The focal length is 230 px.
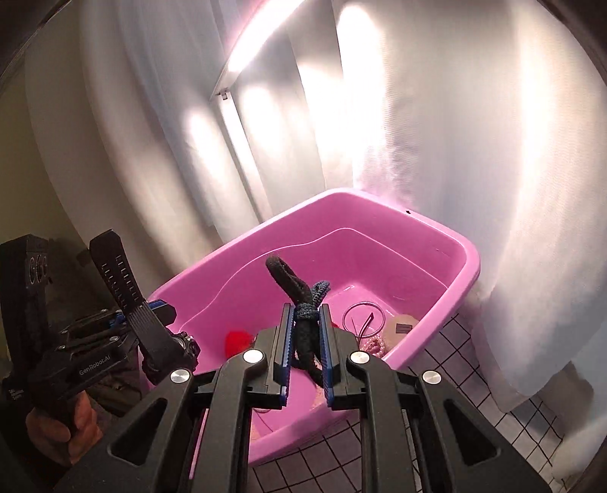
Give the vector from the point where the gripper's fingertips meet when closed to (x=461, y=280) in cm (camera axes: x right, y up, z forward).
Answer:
(13.6, 1.7, 4.2)

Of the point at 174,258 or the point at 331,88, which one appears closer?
the point at 331,88

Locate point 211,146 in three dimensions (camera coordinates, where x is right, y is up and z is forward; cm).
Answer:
(-17.4, 21.0, 37.6)

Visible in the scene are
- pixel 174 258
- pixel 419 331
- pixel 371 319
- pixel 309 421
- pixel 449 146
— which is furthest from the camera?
pixel 174 258

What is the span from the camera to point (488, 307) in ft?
0.746

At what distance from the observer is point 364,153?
0.873ft

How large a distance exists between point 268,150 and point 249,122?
0.070 m

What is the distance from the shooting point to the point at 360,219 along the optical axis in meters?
0.338

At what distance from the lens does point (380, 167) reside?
258 mm

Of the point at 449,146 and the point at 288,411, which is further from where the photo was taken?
the point at 288,411

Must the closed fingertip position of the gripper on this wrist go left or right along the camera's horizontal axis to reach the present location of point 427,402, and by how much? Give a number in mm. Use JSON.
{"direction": "right", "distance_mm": 37}

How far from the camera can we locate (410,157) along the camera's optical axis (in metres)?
0.216

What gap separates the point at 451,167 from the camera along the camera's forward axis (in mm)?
226

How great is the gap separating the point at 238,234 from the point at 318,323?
0.411m

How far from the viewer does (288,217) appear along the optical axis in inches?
12.97

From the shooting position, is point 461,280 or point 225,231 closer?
point 461,280

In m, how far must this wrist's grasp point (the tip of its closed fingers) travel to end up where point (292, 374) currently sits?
0.249

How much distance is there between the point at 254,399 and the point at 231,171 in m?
0.457

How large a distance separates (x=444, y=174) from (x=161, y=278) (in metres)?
0.638

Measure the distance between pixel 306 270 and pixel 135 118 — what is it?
457 mm

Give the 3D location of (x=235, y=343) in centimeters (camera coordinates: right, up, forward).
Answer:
(-11.1, -13.6, 34.1)

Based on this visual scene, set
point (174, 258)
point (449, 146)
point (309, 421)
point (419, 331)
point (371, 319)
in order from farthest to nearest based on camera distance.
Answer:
point (174, 258)
point (371, 319)
point (449, 146)
point (419, 331)
point (309, 421)

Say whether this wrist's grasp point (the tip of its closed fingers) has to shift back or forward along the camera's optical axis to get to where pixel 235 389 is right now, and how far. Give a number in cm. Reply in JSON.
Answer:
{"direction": "back", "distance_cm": 6.7}

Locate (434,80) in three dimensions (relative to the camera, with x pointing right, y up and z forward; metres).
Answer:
(0.132, 0.181, 0.158)

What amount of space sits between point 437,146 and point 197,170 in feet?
1.277

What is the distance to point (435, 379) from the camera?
63 millimetres

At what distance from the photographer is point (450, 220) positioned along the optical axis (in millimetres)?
272
